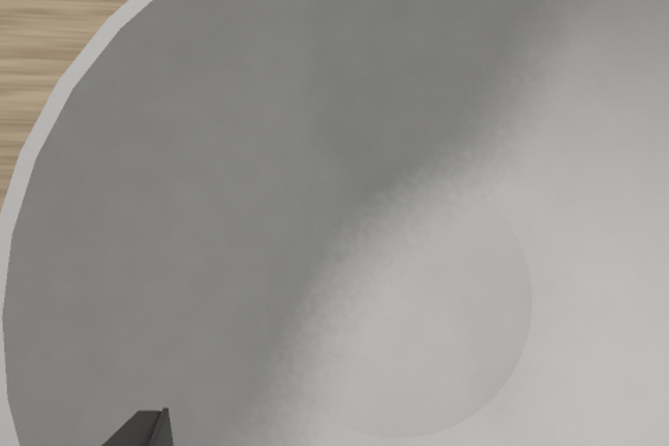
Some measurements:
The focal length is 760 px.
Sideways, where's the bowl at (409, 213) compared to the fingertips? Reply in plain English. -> 0.2 in to the left or so.
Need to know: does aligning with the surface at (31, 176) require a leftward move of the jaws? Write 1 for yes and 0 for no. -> 1
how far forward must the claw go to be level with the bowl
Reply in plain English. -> 4.0 in along the approach axis.
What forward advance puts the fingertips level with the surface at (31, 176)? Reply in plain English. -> 1.8 in ahead.
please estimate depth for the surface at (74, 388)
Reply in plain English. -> Maybe 6.0 in.
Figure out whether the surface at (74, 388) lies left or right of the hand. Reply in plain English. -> It's left for the surface at (74, 388).
